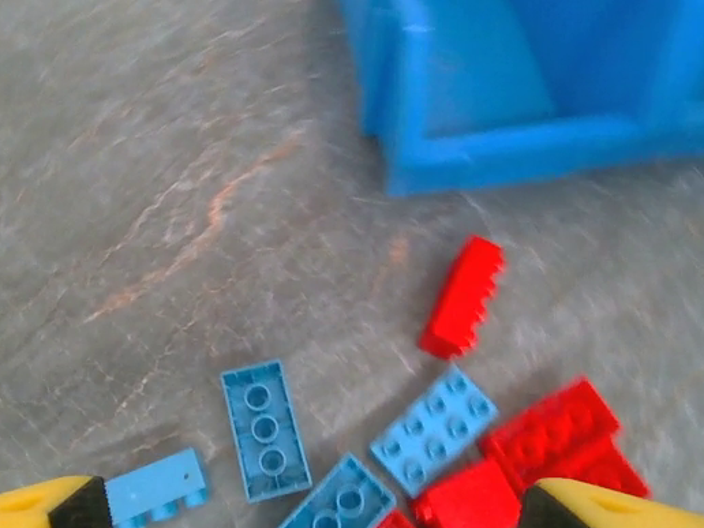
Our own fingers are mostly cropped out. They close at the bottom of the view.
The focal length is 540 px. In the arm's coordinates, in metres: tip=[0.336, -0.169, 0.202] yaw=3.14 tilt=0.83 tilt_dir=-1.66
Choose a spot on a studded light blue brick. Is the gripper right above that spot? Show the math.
Studded light blue brick: at (349, 501)
Spot straight below the gripper: (287, 510)
Gap right in the picture ~ 0.030 m
Gap up in the picture ~ 0.003 m
Picture right, in the arm's axes = (cos(yaw), sin(yaw)) = (cos(3.14), sin(3.14)) = (-1.000, 0.002)
Picture up, in the arm's axes = (-sin(yaw), cos(yaw)) = (-0.002, -1.000)
Move = gap right * picture right + gap up * picture up = 0.030 * (-1.000, 0.002) + 0.003 * (-0.002, -1.000) = (-0.030, -0.003) m
Goal = tip + move = (0.336, -0.169) + (-0.030, -0.003) = (0.306, -0.172) m
Distance to move = sqrt((-0.030)**2 + (-0.003)**2) = 0.030 m
Lined up (within 0.02 m)? 0.030 >= 0.02, so no
